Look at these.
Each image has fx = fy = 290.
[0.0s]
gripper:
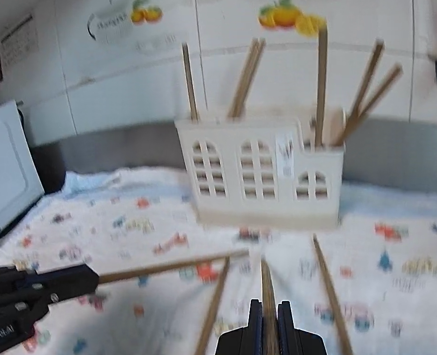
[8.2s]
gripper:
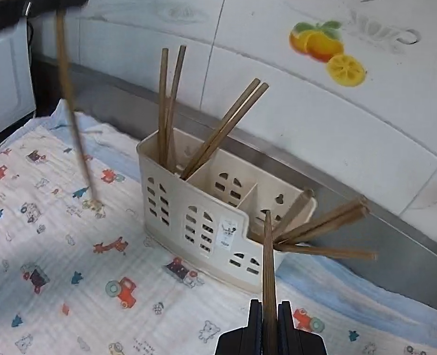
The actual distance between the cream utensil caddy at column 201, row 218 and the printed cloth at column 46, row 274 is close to 0.232 metres.
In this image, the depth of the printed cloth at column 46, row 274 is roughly 0.323 metres.
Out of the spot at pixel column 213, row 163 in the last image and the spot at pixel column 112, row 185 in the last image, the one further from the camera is the spot at pixel column 112, row 185 in the last image.
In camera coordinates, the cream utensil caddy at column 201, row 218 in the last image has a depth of 0.298 metres.
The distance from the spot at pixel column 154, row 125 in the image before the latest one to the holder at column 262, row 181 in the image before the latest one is 0.260 metres.
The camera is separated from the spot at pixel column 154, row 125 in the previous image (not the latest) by 0.506 metres.
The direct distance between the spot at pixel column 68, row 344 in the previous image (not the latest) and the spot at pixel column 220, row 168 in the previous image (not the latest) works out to 0.262 metres.
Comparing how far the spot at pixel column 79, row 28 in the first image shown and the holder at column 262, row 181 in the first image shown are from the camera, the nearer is the holder at column 262, row 181 in the first image shown.
